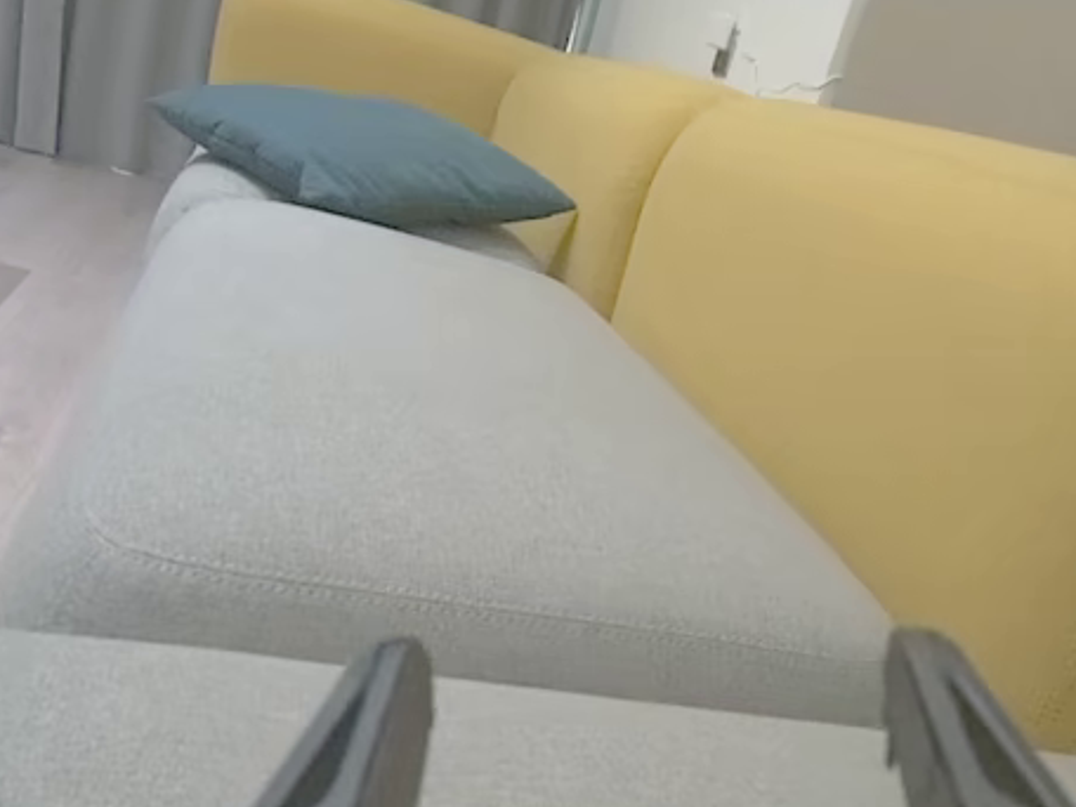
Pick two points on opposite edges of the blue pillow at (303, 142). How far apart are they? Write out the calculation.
Actual size ≈ 65.1 cm
Opposite edges: (153, 106), (571, 206)
Size in the image = √((571 − 153)² + (206 − 106)²) = 430 px
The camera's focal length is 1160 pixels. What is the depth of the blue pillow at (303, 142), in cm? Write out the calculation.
Depth = focal length × actual size ÷ size in the image = 1160 × 65.1 ÷ 430 = 175.6 cm
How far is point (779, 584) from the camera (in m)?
0.77
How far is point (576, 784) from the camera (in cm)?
42.2
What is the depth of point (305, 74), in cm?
264.4
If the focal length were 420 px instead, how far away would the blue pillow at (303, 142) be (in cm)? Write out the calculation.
Depth = focal length × actual size ÷ size in the image = 420 × 65.1 ÷ 430 = 63.6 cm
